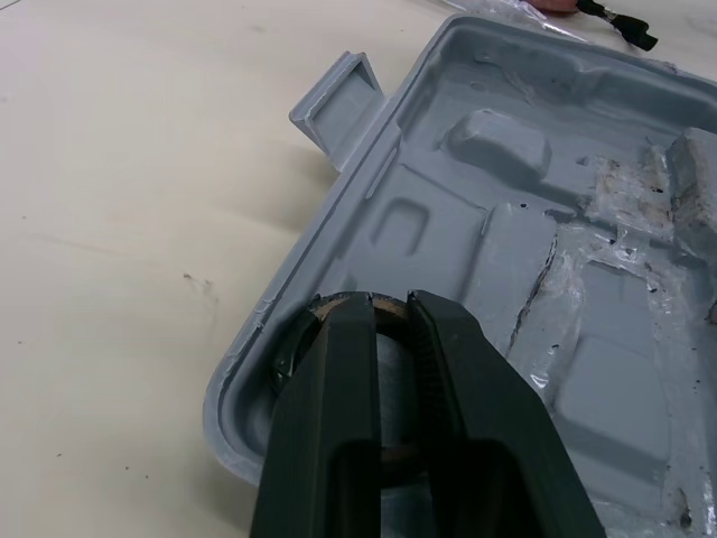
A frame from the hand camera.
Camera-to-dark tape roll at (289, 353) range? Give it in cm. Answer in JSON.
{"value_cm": 9.1}
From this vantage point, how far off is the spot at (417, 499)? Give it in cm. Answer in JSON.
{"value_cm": 8.1}
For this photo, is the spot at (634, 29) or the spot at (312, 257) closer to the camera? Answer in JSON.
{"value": "spot at (312, 257)"}
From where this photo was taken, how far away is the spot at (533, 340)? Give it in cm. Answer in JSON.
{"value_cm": 10.5}
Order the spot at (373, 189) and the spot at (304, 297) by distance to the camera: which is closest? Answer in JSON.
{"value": "spot at (304, 297)"}
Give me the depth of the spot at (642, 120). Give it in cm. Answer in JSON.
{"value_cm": 17.1}
